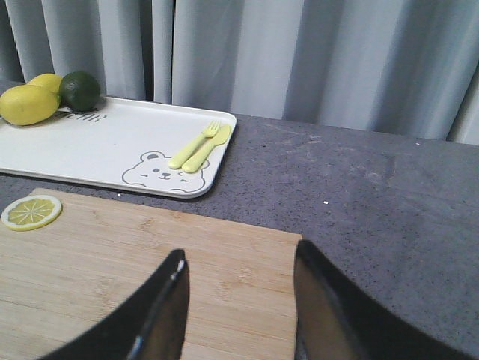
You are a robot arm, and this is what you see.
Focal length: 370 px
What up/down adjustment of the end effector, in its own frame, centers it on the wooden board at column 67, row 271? Down: 13.9 centimetres.
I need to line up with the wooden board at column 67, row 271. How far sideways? Left: 16.3 centimetres.
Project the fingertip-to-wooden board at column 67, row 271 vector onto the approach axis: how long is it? 19.3 centimetres.
